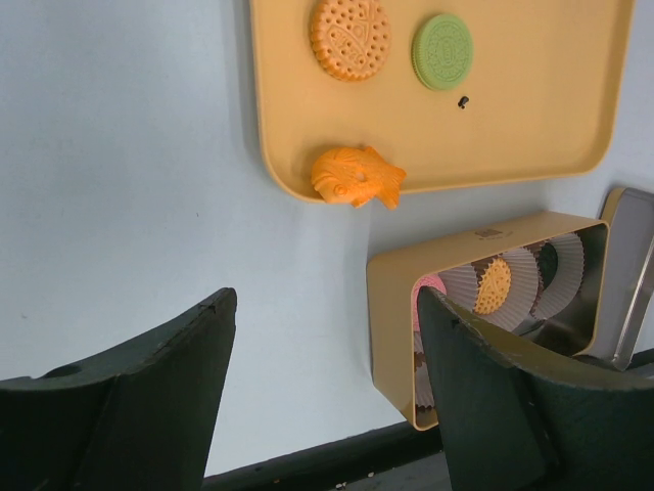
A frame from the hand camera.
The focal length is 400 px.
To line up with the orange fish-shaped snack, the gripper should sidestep right.
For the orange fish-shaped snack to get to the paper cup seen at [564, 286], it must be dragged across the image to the right.
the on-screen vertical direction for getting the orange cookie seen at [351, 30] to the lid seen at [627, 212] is down
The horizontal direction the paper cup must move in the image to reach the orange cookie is left.
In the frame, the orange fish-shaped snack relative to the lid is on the left.
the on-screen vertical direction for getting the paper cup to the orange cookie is up
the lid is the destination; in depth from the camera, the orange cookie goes farther
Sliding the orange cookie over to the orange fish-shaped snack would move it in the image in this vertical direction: down.
